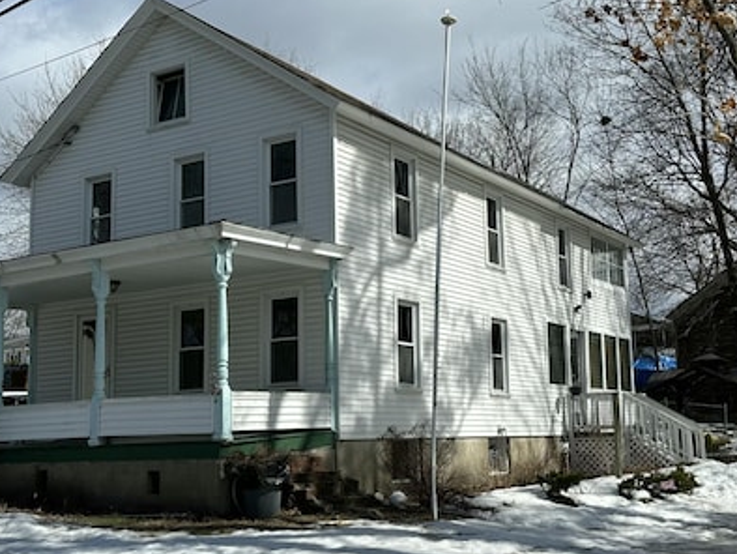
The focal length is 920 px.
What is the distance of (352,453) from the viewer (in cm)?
1562

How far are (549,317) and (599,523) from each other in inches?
366

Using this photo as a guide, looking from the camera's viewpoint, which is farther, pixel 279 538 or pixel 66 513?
pixel 66 513

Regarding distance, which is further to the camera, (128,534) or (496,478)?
(496,478)

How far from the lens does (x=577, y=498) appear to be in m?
15.5

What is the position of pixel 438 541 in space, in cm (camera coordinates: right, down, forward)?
(85, 322, 1110)

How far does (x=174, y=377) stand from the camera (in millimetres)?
17292

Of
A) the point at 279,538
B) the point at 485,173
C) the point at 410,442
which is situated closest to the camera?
the point at 279,538

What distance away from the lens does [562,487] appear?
1571 cm

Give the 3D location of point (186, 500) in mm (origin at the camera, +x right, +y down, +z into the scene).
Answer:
(-2688, 3304, 13703)

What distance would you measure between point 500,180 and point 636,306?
2620 cm

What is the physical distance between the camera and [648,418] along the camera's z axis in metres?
20.5

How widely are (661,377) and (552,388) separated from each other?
13.2 feet

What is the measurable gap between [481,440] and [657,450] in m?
4.28

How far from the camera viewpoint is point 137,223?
18440 mm

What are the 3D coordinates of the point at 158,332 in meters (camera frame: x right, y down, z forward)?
(-3.97, 1.05, 17.71)

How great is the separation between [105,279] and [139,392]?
360cm

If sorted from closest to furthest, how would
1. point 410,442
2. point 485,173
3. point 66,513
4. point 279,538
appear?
point 279,538 → point 66,513 → point 410,442 → point 485,173

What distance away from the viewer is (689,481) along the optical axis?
16.9 metres

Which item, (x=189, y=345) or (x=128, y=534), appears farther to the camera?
(x=189, y=345)

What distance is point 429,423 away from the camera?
687 inches

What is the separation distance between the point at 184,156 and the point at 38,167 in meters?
4.27

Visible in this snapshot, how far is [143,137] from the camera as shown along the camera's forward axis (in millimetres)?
18729
